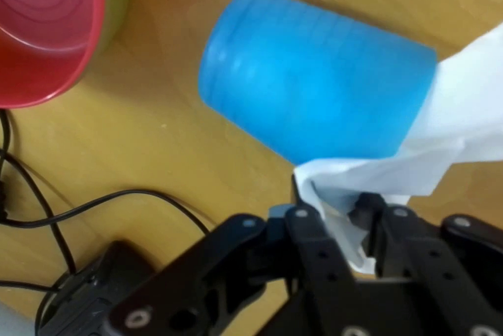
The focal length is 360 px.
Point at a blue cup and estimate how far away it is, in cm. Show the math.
Location: (317, 80)
Opposite edges: (206, 49), (412, 123)
Size in pixels = √((412 - 206)² + (123 - 49)²) = 219 px
Actual size ≈ 8.8 cm
Depth = focal length · actual size / size in pixels = 360 · 8.8 / 219 = 14.5 cm
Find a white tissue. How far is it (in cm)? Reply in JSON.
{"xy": [497, 114], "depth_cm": 14.1}
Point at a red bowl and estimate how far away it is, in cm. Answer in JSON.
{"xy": [24, 25], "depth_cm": 19.5}
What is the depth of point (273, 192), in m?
0.239
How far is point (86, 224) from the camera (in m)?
0.277
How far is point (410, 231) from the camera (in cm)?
11.6
